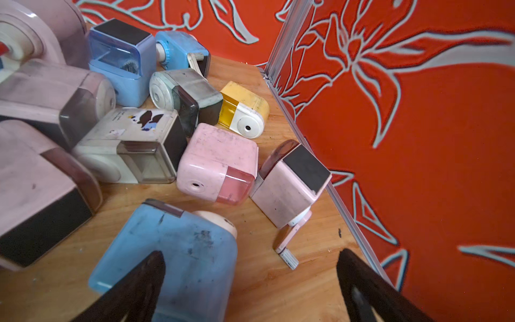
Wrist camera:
The width across the pink pencil sharpener near (217, 172) works out to 75 mm.
Taking depth into account, the scuffed blue sharpener near (179, 44) and the pink pencil sharpener near (217, 172) are 231 mm apart.
Of the two, the pink pencil sharpener near (217, 172) and the scuffed blue sharpener near (179, 44), the one nearest the camera is the pink pencil sharpener.
The image puts the blue pencil sharpener near (122, 46) at a depth of 202 mm.
